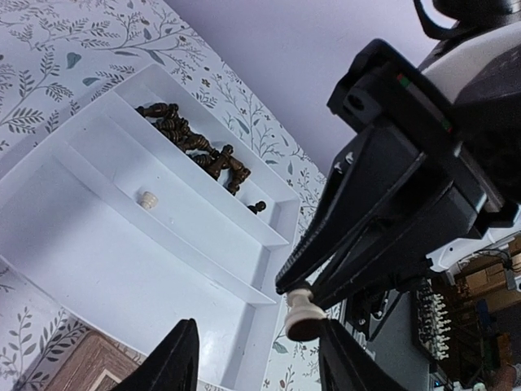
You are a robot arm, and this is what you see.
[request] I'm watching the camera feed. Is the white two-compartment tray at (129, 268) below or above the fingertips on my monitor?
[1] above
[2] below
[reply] [1] above
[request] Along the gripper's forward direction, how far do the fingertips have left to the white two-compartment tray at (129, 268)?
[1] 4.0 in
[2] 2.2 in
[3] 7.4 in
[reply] [1] 4.0 in
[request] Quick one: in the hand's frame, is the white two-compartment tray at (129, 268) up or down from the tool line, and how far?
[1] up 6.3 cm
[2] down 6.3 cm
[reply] [2] down 6.3 cm
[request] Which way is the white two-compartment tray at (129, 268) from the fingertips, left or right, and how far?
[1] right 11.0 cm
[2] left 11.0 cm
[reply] [2] left 11.0 cm
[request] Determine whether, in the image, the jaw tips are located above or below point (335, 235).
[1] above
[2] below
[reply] [2] below
